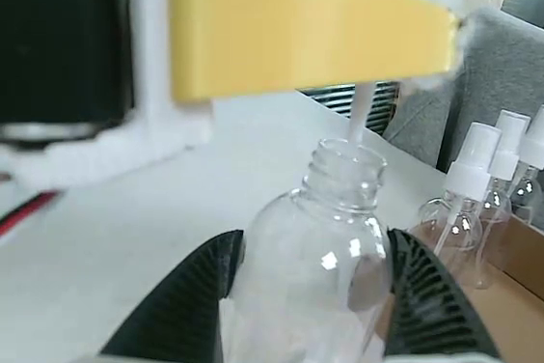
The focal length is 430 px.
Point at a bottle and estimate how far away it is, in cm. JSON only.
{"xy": [309, 232], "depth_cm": 11.3}
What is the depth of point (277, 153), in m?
0.48
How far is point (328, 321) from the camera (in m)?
0.12
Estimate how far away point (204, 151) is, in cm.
44.4
